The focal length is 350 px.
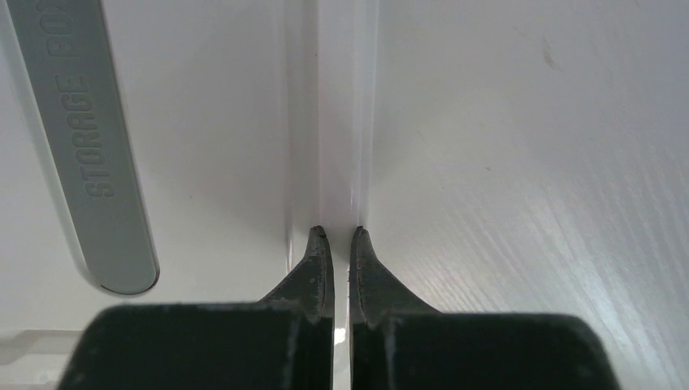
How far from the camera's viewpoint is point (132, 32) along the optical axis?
4.96 inches

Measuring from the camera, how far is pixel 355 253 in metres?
0.112

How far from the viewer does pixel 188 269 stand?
0.167 metres

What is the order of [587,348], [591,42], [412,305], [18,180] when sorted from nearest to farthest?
[587,348], [412,305], [591,42], [18,180]

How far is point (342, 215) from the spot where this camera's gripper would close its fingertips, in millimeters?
9

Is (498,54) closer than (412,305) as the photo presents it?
No

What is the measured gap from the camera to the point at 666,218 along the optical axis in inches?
5.98

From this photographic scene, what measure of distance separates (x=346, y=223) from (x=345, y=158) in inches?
1.16

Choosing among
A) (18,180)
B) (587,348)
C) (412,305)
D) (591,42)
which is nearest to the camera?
(587,348)

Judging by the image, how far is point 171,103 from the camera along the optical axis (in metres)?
0.136

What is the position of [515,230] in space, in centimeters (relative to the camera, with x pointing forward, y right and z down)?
(15.7, 7.6, 1.6)

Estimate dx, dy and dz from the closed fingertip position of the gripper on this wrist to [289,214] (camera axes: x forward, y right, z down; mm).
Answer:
(5, -24, -9)

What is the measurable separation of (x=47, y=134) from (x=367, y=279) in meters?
0.143

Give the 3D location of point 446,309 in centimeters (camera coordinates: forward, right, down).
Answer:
(17.4, 4.9, 5.7)

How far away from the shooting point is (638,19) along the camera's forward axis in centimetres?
12.5

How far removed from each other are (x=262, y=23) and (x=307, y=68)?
0.86 inches

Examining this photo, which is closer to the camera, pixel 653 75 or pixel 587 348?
pixel 587 348

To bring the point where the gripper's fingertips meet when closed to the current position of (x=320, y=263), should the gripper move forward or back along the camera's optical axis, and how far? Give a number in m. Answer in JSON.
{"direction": "back", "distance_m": 0.047}

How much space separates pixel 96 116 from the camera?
137 millimetres

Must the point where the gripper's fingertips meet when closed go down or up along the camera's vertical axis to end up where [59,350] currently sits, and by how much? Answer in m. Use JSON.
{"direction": "down", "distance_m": 0.064}

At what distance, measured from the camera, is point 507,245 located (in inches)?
6.30

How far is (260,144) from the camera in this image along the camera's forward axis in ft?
0.467

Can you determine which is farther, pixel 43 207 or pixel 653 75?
pixel 43 207

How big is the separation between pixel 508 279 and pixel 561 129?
73 mm

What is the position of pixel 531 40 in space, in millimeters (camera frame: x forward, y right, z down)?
(128, 68, -57)

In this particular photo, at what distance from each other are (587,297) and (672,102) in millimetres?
93
